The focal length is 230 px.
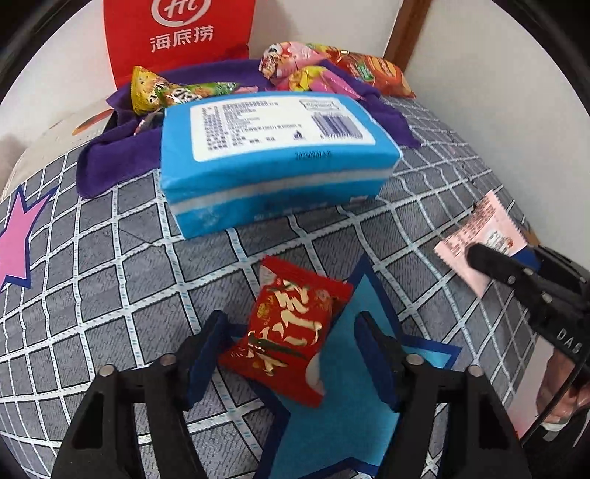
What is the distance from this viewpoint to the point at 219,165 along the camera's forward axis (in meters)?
0.100

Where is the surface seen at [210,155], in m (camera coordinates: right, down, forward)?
(-0.040, -0.051, 0.101)

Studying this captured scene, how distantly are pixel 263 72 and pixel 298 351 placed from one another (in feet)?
0.941

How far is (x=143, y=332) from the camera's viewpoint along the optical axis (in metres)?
0.106

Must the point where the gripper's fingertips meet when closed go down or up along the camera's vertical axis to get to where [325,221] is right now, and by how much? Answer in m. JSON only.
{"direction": "up", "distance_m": 0.059}

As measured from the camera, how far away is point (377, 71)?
296 millimetres

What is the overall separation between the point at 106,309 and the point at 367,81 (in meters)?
0.462

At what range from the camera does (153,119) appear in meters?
0.139

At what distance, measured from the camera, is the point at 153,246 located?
0.430 ft

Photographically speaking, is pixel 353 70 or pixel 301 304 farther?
pixel 353 70

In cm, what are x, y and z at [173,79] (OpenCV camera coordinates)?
(-17.0, -25.5, 21.9)

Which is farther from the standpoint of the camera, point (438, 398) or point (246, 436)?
point (246, 436)

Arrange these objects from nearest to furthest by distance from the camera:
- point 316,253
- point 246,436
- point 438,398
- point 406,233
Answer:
point 438,398, point 246,436, point 316,253, point 406,233

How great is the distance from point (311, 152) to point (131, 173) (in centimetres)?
15.4

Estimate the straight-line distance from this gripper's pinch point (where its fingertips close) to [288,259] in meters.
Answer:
0.034

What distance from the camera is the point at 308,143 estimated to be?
11.5 cm

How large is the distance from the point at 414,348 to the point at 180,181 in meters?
0.167

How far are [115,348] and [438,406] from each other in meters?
0.215

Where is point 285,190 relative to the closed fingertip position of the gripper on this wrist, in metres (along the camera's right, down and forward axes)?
(-0.003, -0.074, 0.002)

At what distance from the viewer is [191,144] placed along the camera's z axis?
0.102m

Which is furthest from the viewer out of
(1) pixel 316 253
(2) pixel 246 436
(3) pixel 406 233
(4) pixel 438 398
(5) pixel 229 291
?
(3) pixel 406 233

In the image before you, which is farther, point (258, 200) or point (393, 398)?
point (258, 200)

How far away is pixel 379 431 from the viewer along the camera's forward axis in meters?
0.096

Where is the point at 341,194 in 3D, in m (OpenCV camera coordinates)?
(0.037, -0.045, 0.157)

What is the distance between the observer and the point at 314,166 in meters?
0.123

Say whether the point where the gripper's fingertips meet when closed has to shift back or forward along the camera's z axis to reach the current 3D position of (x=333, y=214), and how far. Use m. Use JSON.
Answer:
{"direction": "forward", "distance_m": 0.033}

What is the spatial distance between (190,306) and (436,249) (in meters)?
0.164
